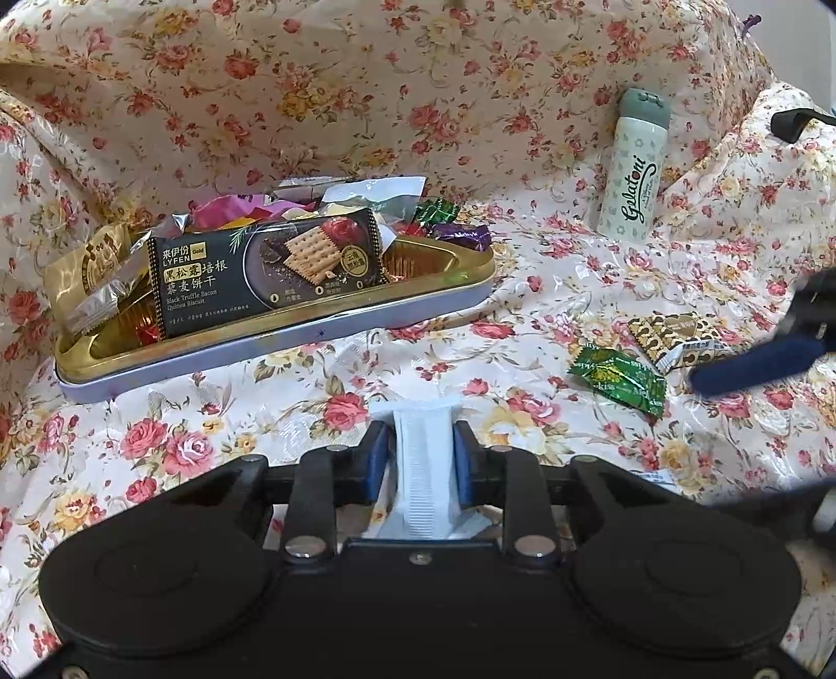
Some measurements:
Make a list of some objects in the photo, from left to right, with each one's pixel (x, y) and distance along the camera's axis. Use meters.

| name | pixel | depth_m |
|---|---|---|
| black biscuit packet | [204, 281] | 0.183 |
| pink snack packet | [213, 214] | 0.256 |
| gold metal tray | [428, 266] | 0.244 |
| green candy wrapper | [440, 210] | 0.291 |
| purple candy wrapper | [478, 238] | 0.264 |
| green candy wrapper | [622, 378] | 0.189 |
| gold snack packet | [671, 342] | 0.210 |

